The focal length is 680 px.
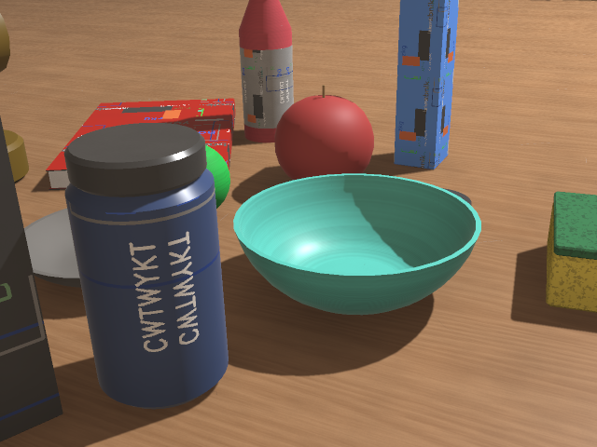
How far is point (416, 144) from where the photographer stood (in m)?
0.612

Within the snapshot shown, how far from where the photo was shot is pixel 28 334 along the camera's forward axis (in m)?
0.299

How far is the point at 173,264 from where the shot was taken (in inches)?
11.51

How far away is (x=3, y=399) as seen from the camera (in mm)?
302

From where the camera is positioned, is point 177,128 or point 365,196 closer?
point 177,128

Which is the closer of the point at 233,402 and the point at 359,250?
the point at 233,402

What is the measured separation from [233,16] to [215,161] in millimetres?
1127

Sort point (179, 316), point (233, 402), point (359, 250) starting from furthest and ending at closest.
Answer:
point (359, 250) > point (233, 402) > point (179, 316)

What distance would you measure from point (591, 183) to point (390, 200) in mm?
214

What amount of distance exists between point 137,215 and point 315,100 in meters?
0.299

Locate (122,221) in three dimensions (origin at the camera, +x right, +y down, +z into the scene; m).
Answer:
(-0.072, -0.001, 0.278)

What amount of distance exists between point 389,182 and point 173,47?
2.774 ft

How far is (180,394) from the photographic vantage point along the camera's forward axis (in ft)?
1.046

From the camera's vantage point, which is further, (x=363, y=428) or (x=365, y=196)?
(x=365, y=196)

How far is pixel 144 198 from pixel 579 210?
281mm

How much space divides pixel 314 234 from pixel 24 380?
0.216 meters

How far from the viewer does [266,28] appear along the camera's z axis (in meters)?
0.652

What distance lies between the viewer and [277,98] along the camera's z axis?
26.77 inches

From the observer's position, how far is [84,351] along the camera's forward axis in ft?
1.217

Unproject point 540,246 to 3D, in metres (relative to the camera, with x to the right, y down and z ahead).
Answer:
(0.167, 0.016, 0.472)

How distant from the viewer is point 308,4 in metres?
1.717

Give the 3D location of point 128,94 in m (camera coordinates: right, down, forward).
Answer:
(-0.224, -0.170, 0.899)

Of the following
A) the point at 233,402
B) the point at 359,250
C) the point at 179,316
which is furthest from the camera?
the point at 359,250
